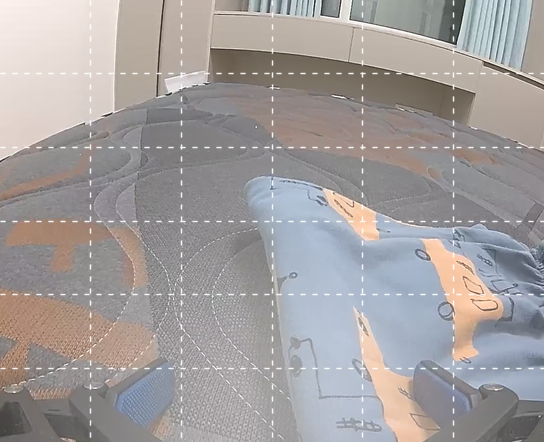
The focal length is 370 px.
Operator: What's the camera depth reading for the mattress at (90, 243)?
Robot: 0.25m
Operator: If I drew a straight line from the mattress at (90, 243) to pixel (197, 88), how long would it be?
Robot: 1.01m
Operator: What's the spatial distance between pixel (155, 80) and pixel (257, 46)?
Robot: 0.56m
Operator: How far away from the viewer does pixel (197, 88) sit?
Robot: 1.14m
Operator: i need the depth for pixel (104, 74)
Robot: 1.73m
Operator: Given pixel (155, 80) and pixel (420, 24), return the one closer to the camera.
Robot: Pixel (155, 80)
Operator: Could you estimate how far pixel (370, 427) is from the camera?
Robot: 0.11m
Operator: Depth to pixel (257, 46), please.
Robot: 1.71m
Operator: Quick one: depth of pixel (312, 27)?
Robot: 1.63m
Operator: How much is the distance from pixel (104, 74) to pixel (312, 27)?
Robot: 1.08m
